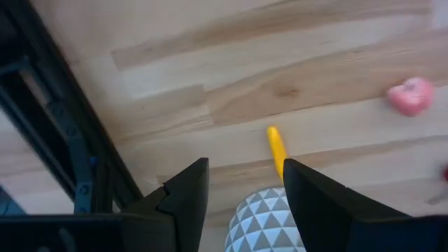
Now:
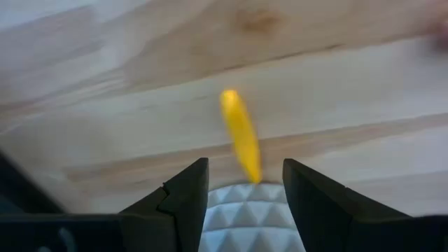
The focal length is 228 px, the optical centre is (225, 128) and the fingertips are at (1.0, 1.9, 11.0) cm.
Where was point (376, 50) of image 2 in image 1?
[355, 104]
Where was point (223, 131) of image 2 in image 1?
[267, 151]
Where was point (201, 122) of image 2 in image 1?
[253, 145]
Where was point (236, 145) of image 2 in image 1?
[275, 160]
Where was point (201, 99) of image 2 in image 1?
[252, 132]
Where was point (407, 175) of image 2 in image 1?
[389, 182]
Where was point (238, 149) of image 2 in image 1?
[276, 162]
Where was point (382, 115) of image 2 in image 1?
[364, 141]
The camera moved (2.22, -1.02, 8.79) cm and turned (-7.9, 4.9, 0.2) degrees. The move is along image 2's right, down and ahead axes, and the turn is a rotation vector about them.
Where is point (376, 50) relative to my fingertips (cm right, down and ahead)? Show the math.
Same point in image 1: (355, 104)
Lens distortion: small
With the camera's turn undone = (355, 104) rotated by (7.9, -4.9, -0.2) degrees = (333, 73)
Shift in x = 333 - 376 = -43 px
Pixels from centre = 333 - 225 = 108 px
Depth = (focal length · move right - pixels from centre · move ahead) / shift = (228 · 2.22 - 108 · 8.79) / (-43) = (506.16 - 949.32) / (-43) = -443.16 / (-43) = 10.3 cm
Right of the camera = (x - centre x) · depth / focal length = (376 - 225) · 10.3 / 228 = 6.8 cm
Down from the camera = (y - centre y) · depth / focal length = (50 - 128) · 10.3 / 228 = -3.5 cm
Offset = (right, down, depth) - fingertips = (6.8, -3.5, 10.3) - (1.0, 1.9, 11.0) = (5.8, -5.4, -0.7) cm
Is that point where the fingertips would close? no
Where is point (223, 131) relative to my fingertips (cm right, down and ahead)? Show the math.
Same point in image 1: (267, 151)
Lens distortion: small
With the camera's turn undone = (267, 151) rotated by (7.9, -4.9, -0.2) degrees = (247, 119)
Shift in x = 247 - 223 = 24 px
Pixels from centre = 247 - 225 = 22 px
Depth = (focal length · move right - pixels from centre · move ahead) / shift = (228 · 2.22 - 22 · 8.79) / 24 = (506.16 - 193.38) / 24 = 312.78 / 24 = 13.0 cm
Right of the camera = (x - centre x) · depth / focal length = (223 - 225) · 13.0 / 228 = -0.1 cm
Down from the camera = (y - centre y) · depth / focal length = (131 - 128) · 13.0 / 228 = 0.2 cm
Offset = (right, down, depth) - fingertips = (-0.1, 0.2, 13.0) - (1.0, 1.9, 11.0) = (-1.1, -1.7, 2.0) cm
Is that point where the fingertips would close? no
